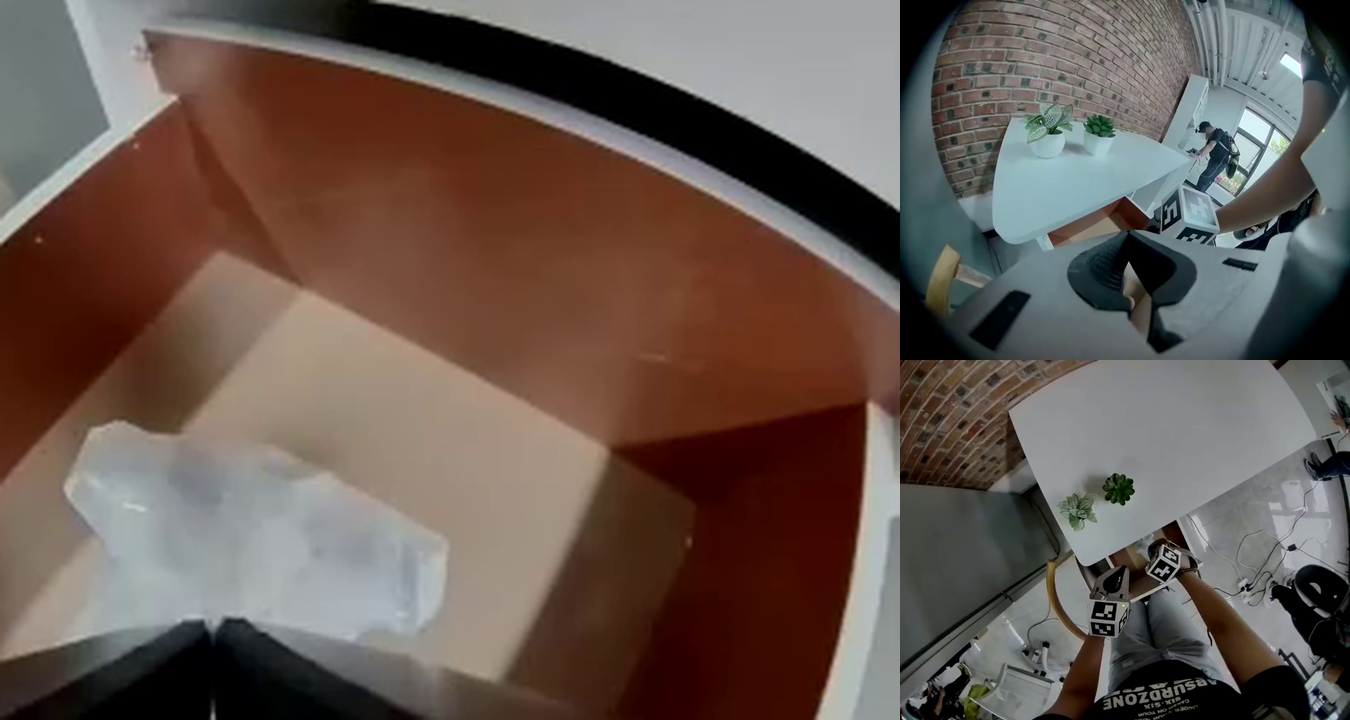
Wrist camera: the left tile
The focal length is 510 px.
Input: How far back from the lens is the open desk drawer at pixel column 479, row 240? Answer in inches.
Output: approx. 7.3 inches
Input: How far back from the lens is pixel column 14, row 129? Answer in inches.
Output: approx. 16.6 inches
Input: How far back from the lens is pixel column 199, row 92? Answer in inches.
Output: approx. 6.9 inches
